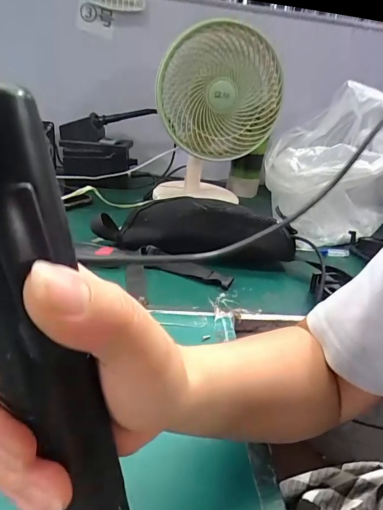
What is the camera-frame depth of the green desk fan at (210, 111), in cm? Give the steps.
Edges: (217, 19), (218, 200)
Physical size across the view ≈ 35.7 cm
Size in the image = √((218 - 217)² + (200 - 19)²) = 181 px
Focal length ≈ 370 px
Depth = focal length · physical size / size in the image = 370 · 35.7 / 181 = 73.0 cm
